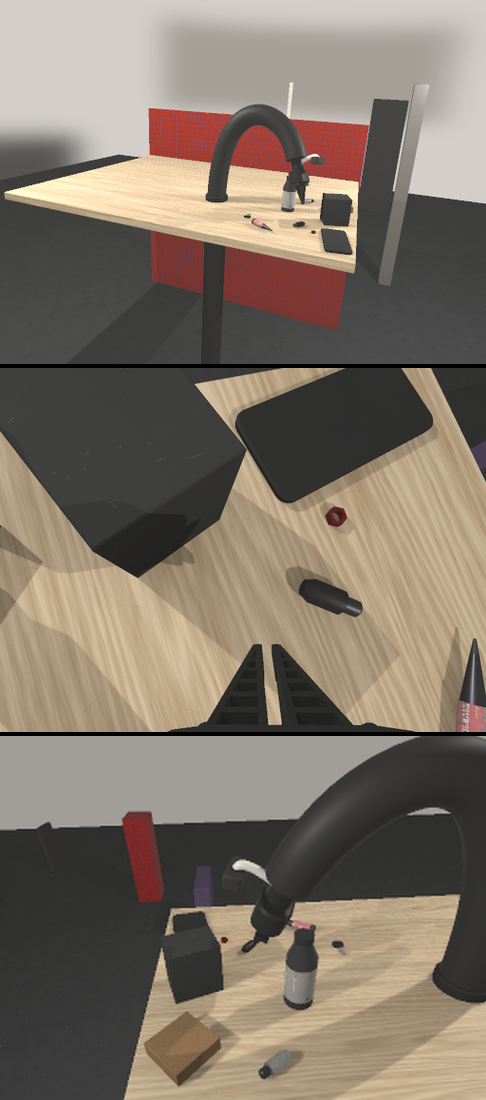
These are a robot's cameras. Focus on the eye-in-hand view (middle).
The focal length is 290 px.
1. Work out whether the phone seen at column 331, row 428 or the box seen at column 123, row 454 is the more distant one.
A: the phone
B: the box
A
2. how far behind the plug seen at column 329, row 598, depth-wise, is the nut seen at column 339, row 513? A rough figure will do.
3 cm
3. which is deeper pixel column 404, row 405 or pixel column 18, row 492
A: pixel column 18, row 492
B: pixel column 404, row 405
B
